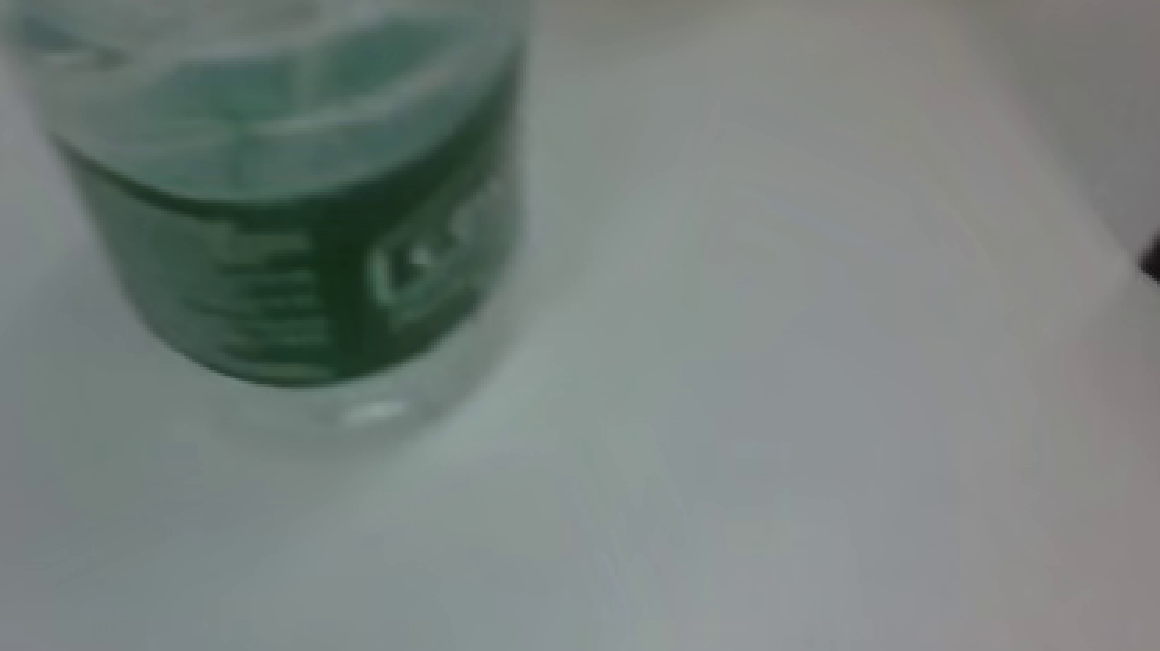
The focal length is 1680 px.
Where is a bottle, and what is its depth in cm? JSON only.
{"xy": [193, 43], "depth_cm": 17.0}
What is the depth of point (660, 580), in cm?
24.4
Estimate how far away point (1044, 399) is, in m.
0.25
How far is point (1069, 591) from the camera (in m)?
0.24
